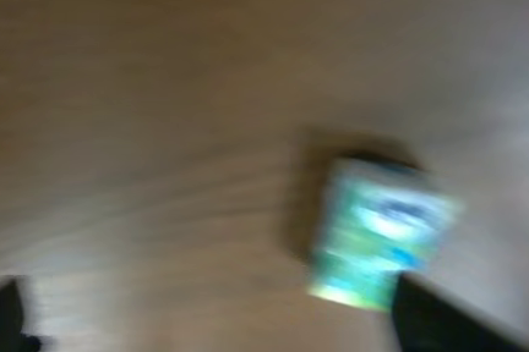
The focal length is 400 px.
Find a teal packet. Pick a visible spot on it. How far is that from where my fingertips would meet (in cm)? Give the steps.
Where the fingertips would meet: at (206, 295), depth ≈ 9.5 cm
Teal packet: at (390, 214), depth ≈ 17.9 cm
Forward = object depth - fingertip depth = 17.9 - 9.5 = 8.4 cm
Right of the fingertips ≈ 8.2 cm
Down from the fingertips ≈ -0.7 cm
Distance = sqrt(forward^2 + right^2 + down^2) = sqrt(8.4^2 + 8.2^2 + (-0.7)^2) = 11.8 cm
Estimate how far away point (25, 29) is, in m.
0.182
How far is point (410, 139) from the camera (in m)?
0.201
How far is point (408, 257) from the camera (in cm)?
18.5
